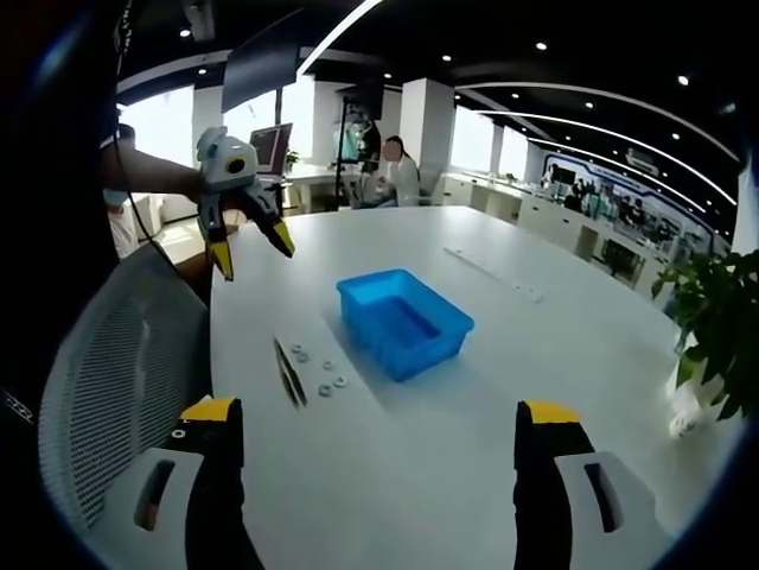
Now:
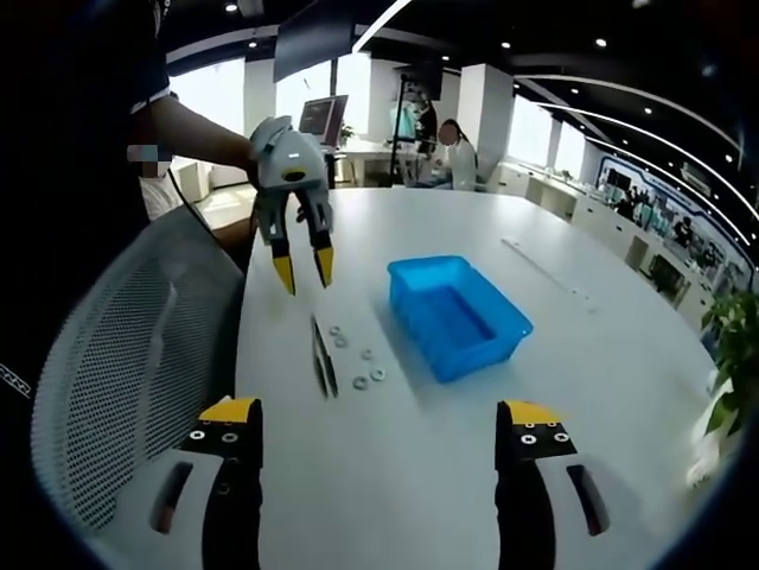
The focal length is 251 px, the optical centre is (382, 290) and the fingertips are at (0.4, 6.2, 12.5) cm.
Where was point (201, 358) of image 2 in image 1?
[179, 384]
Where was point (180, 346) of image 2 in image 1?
[161, 375]
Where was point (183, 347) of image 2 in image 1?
[163, 376]
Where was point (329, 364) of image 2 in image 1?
[295, 378]
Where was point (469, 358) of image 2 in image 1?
[419, 357]
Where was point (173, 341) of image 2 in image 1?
[154, 371]
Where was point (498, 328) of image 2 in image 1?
[442, 327]
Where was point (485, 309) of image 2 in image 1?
[430, 312]
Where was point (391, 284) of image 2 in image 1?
[342, 301]
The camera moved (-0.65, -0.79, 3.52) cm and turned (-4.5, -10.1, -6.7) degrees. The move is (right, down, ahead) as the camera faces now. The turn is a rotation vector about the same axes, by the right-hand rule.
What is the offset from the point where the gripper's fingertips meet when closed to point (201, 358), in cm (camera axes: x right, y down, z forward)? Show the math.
Same point in image 1: (179, 384)
Lens distortion: too large to triangulate
Depth ≈ 22.2 cm
Right of the camera ≈ -20.6 cm
Down from the camera ≈ 7.7 cm
Offset = (right, down, depth) − fingertips = (-20.6, 7.7, 22.2) − (0.4, 6.2, 12.5) = (-21.0, 1.5, 9.7) cm
Would the fingertips close on that exact spot? no
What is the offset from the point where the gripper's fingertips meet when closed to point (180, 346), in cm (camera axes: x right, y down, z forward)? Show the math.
Same point in image 1: (161, 375)
Lens distortion: too large to triangulate
Depth ≈ 19.8 cm
Right of the camera ≈ -21.5 cm
Down from the camera ≈ 6.0 cm
Offset = (right, down, depth) − fingertips = (-21.5, 6.0, 19.8) − (0.4, 6.2, 12.5) = (-21.9, -0.2, 7.3) cm
Would the fingertips close on that exact spot? no
